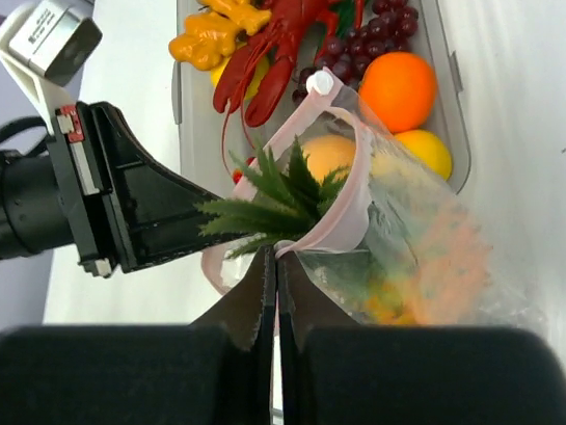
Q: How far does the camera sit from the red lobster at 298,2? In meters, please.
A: About 0.442 m from the camera.
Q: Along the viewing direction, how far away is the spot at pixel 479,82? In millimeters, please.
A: It's roughly 407 mm from the lens.
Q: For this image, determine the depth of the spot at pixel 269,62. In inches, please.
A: 18.4 in, roughly.
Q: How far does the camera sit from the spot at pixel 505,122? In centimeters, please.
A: It's roughly 38.9 cm from the lens.
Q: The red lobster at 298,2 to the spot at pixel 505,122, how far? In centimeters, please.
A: roughly 25.1 cm
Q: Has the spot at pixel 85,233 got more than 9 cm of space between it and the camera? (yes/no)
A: Yes.
